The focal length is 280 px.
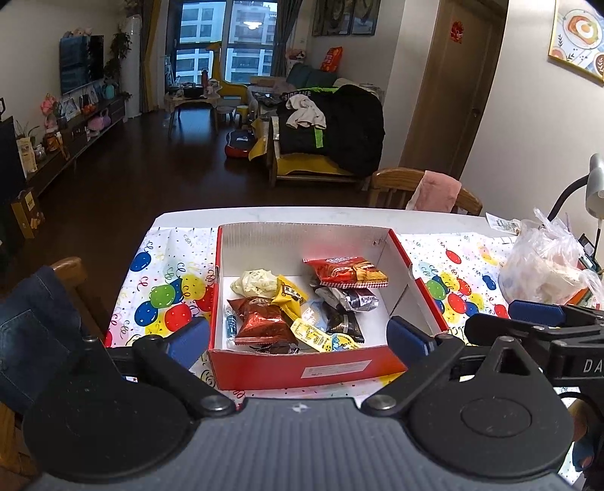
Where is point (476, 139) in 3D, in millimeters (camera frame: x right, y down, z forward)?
(875, -552, 1114)

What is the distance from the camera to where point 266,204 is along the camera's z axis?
6.502ft

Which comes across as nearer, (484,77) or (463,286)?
(463,286)

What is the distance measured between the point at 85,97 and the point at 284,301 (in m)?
3.92

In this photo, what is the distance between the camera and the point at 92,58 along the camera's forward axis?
2255 millimetres

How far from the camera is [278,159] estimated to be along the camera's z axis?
1984 mm

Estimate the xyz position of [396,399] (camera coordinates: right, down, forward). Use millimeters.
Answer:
(24, 37, 60)

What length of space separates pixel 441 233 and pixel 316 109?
1.49 meters

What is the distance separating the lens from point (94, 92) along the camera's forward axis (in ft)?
8.51

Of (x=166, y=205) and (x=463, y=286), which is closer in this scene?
(x=463, y=286)

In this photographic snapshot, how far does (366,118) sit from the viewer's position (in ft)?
6.07

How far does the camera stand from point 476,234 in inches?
26.47

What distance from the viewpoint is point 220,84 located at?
12.341 feet

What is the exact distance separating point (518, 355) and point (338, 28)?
358.2cm

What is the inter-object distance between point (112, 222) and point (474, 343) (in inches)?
80.84

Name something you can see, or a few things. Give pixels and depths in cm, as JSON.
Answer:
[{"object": "balloon-print cloth", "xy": [166, 287], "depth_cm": 43.2}, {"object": "bench", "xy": [264, 213], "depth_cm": 62.9}, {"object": "yellow packet", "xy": [288, 296], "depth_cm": 38.8}]

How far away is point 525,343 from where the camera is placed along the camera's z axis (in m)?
0.11

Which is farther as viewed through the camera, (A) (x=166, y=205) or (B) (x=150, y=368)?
(A) (x=166, y=205)
